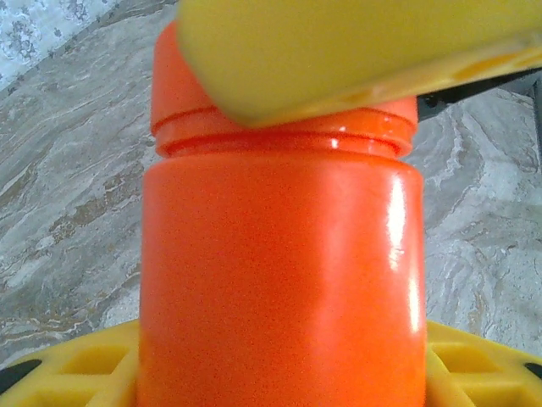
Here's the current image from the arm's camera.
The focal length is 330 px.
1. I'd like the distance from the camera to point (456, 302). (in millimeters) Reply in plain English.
Point (456, 302) sits 331 mm from the camera.
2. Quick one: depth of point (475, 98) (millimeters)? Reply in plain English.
Relative to the camera, point (475, 98) sits at a depth of 516 mm.
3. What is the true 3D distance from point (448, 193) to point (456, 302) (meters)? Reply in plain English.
The segment joining point (448, 193) and point (456, 302) has a length of 0.138 m.
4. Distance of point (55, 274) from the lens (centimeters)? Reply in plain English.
Looking through the camera, point (55, 274) is about 31.5 cm away.
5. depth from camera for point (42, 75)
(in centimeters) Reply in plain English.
The distance from the camera to point (42, 75) is 47.1 cm.
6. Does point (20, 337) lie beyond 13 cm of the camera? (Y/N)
Y.
